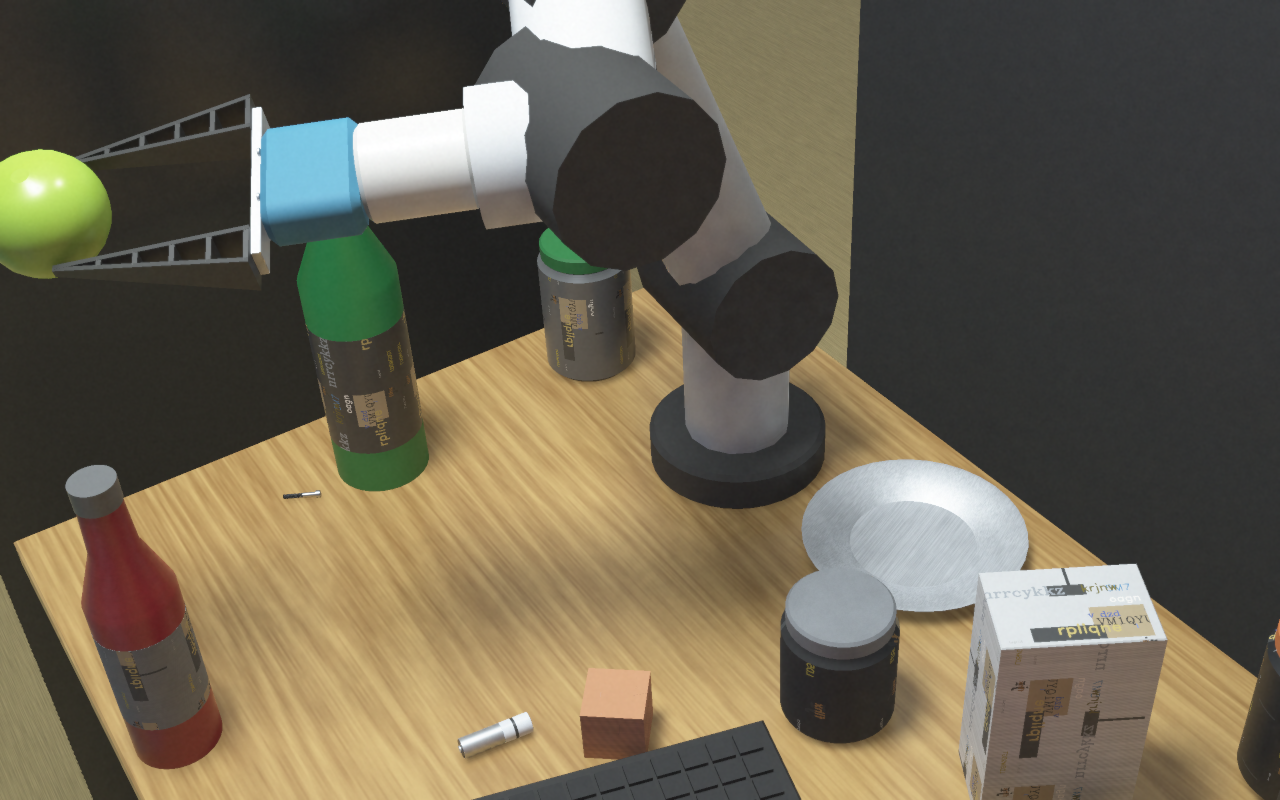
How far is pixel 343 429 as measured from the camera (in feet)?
4.100

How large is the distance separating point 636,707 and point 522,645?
0.137 meters

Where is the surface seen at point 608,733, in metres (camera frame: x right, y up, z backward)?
(-0.021, -0.219, -1.038)

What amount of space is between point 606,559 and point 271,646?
256 mm

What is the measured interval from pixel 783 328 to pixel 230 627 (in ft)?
1.525

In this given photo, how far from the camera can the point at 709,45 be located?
408.2 centimetres

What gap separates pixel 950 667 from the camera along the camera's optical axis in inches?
43.44

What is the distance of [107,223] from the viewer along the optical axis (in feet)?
3.004

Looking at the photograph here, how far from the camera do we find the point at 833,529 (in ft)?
3.957

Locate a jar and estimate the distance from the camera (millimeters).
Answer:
[584, 314], 1335 millimeters

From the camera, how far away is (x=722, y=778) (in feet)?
3.332

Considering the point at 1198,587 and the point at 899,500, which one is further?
the point at 1198,587

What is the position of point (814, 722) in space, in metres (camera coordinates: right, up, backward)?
(0.115, -0.213, -1.041)

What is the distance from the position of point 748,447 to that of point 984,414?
412 mm

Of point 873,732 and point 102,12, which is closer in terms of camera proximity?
point 873,732

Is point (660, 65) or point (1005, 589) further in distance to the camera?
point (660, 65)

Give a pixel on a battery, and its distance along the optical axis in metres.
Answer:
(495,735), 1.059 metres

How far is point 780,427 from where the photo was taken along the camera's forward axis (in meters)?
1.250

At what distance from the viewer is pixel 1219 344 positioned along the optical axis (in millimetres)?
1260
